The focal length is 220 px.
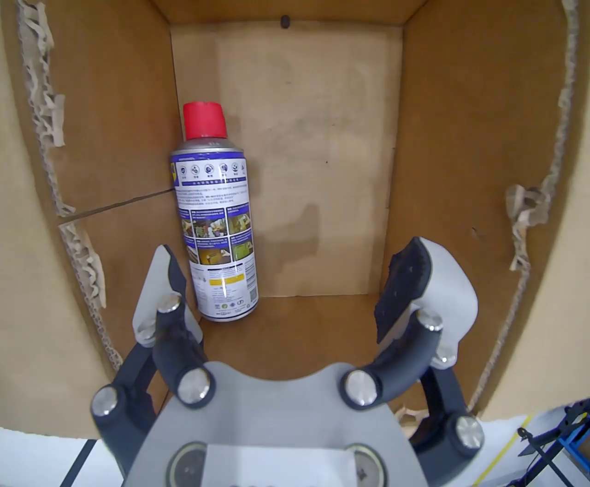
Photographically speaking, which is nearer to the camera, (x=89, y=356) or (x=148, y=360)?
(x=148, y=360)

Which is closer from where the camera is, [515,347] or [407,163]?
[515,347]

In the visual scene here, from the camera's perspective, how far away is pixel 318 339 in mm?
217

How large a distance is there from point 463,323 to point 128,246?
17.2 cm

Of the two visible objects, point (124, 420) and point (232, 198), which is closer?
point (124, 420)

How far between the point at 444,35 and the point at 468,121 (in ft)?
0.235

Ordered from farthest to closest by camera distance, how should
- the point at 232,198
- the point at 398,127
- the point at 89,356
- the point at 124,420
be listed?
the point at 398,127
the point at 232,198
the point at 89,356
the point at 124,420

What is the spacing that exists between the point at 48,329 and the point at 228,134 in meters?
0.198

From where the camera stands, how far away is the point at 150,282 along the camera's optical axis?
0.094 metres

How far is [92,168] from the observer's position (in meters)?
0.107

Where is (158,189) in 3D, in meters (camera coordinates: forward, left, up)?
(0.169, 0.102, 0.037)

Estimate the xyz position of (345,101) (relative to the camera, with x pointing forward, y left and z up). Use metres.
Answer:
(0.212, -0.056, 0.134)

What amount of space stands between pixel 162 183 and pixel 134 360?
0.138 metres

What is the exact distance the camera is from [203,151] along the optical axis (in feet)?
0.544

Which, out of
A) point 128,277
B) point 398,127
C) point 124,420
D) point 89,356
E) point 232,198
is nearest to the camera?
point 124,420

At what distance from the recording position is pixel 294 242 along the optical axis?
25.8cm

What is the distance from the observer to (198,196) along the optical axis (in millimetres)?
174

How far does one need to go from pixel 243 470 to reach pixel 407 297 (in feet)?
0.237

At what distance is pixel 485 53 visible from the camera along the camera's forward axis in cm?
11.6

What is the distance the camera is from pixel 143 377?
7.6 centimetres

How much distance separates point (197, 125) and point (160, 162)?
4.2 centimetres

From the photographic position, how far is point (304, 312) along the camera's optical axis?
0.835ft

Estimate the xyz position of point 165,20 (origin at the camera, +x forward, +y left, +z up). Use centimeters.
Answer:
(17.6, 10.7, 19.0)
